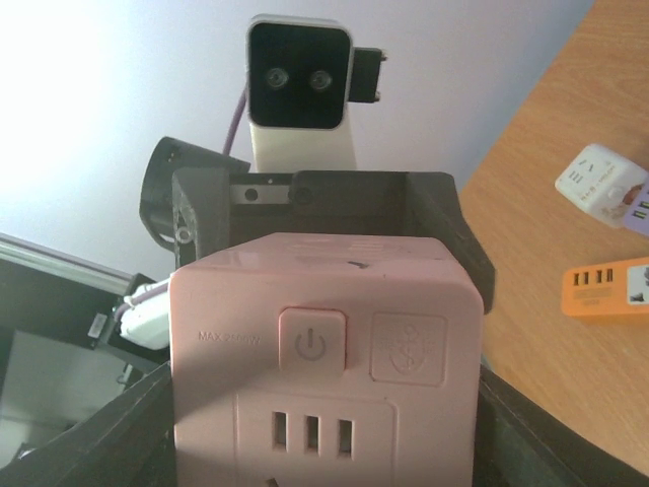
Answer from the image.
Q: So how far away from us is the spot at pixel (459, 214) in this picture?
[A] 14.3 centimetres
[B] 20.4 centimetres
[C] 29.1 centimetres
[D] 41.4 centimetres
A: [A] 14.3 centimetres
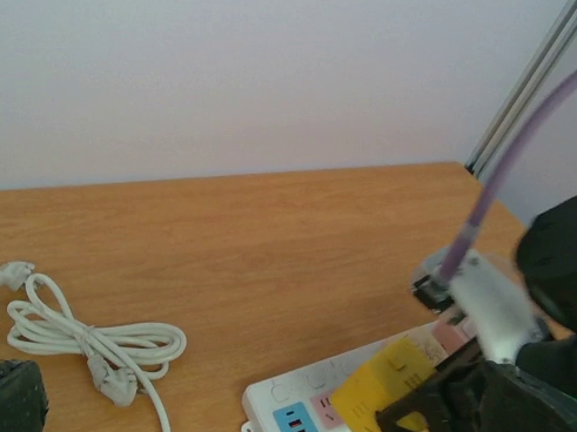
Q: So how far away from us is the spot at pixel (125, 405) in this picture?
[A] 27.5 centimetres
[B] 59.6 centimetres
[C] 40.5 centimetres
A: [C] 40.5 centimetres
